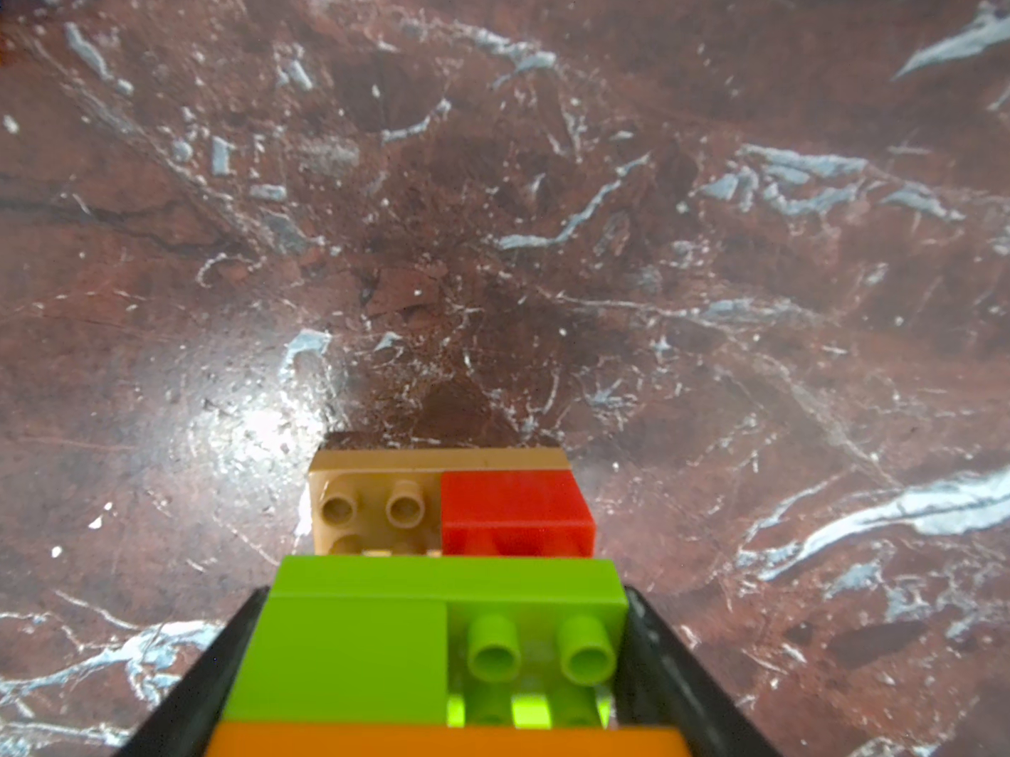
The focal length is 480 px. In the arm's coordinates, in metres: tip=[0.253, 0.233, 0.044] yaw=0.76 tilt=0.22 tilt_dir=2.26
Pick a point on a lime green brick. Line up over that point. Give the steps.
Lime green brick: at (341, 659)
Where the gripper would land: (444, 610)
Gap right in the picture ≈ -0.017 m
Gap up in the picture ≈ 0.010 m (as if seen from straight overhead; perspective puts the point's pixel below the landing spot)
Picture right, in the arm's axes = (cos(yaw), sin(yaw)) = (cos(0.76), sin(0.76)) = (0.725, 0.689)
Picture up, in the arm's axes = (-sin(yaw), cos(yaw)) = (-0.689, 0.725)
Move = gap right · picture right + gap up · picture up = -0.017 · (0.725, 0.689) + 0.010 · (-0.689, 0.725) = (-0.019, -0.004) m
Target = tip + move = (0.253, 0.233) + (-0.019, -0.004) = (0.234, 0.229) m
Length of the move = √((-0.019)² + (-0.004)²) = 0.019 m
Lined up to begin with (within 0.02 m)? 0.019 < 0.02, so yes
